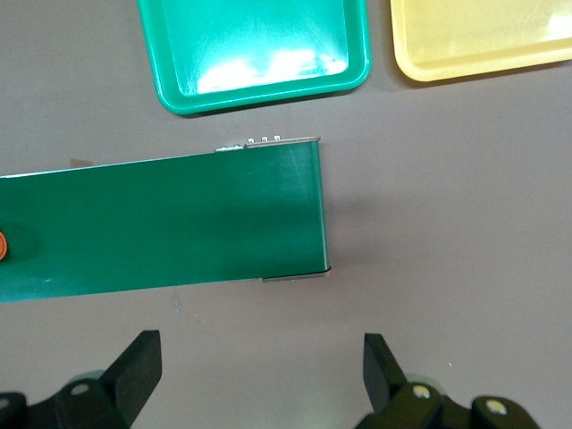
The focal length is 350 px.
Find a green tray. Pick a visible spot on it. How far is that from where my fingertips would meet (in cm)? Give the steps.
Where the fingertips would meet: at (265, 341), depth: about 16.4 cm
Green tray: at (221, 54), depth: about 41.7 cm
Forward = object depth - fingertip depth = 41.7 - 16.4 = 25.3 cm
Right of the fingertips: about -7.0 cm
Down from the fingertips: about -25.6 cm
Total distance = sqrt(forward^2 + right^2 + down^2) = sqrt(25.3^2 + (-7.0)^2 + (-25.6)^2) = 36.7 cm
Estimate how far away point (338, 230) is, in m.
0.465
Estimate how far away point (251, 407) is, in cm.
53.4
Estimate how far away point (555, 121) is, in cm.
43.0
